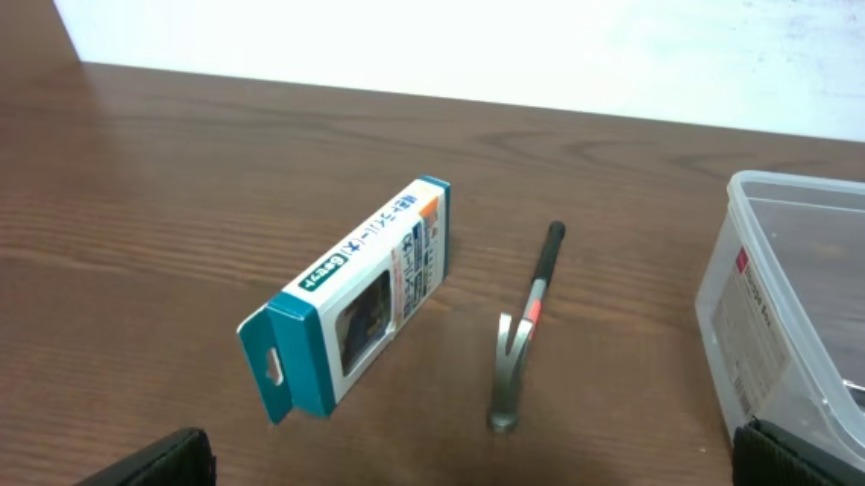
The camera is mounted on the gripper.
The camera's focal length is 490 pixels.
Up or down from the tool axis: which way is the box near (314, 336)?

The gripper should go down.

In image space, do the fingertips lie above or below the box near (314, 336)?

In the photo, the fingertips are below the box near (314, 336).

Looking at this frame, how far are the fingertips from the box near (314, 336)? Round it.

15 cm away.

